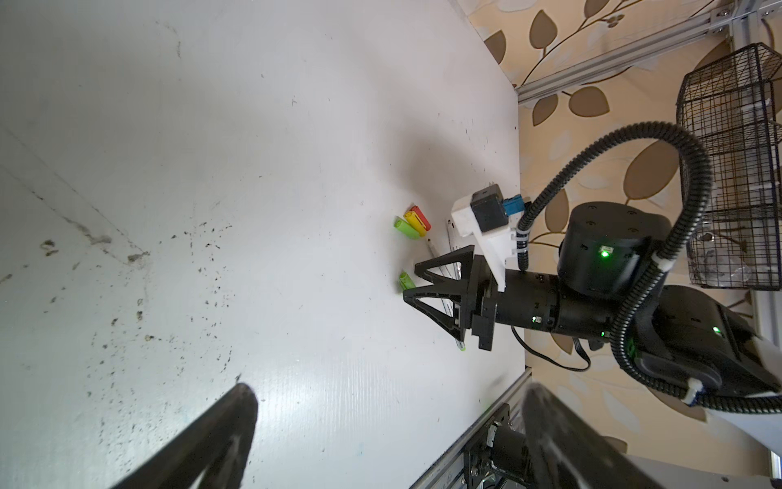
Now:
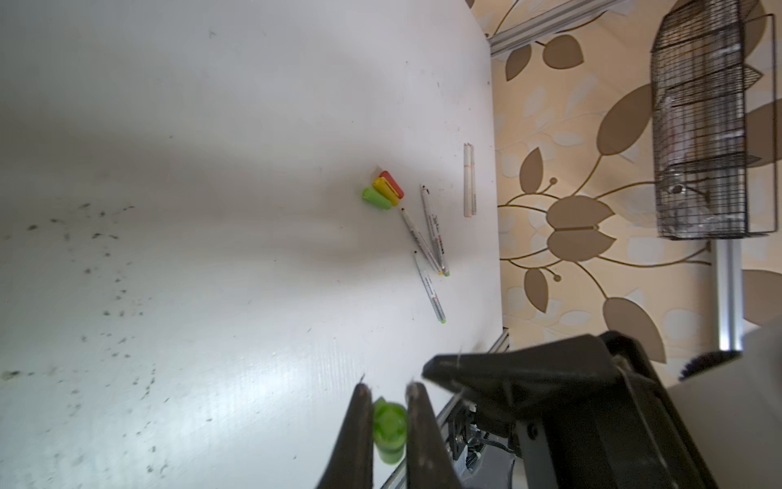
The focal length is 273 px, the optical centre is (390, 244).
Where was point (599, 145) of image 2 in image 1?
[626, 189]
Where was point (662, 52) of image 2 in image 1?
[687, 105]
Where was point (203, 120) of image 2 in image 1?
[282, 164]
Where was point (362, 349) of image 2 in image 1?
[386, 363]
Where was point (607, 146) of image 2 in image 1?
[634, 191]
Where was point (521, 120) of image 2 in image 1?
[547, 162]
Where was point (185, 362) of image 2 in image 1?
[251, 349]
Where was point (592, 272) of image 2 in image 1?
hidden
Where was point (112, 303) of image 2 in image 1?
[211, 295]
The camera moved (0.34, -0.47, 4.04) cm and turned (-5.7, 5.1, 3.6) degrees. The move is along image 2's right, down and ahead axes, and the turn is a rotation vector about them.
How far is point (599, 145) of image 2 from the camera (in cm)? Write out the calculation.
Match in image 1: (626, 189)
Lens distortion: small
Corrected for the turn = (626, 189) rotated by (5.7, -5.1, -3.6) degrees = (588, 151)
Parallax in x = 588 - 599 = -11 px
Pixels from centre = 588 - 390 = 198 px
Depth = (focal length · move right - pixels from centre · move ahead) / parallax = (273 · 0.34 - 198 · 4.04) / (-11) = (92.82 - 799.92) / (-11) = -707.1 / (-11) = 64.3 cm
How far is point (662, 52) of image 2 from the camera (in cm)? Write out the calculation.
Match in image 1: (687, 105)
Lens distortion: small, but non-square pixels can throw off triangulation
Estimated depth ≈ 51.9 cm
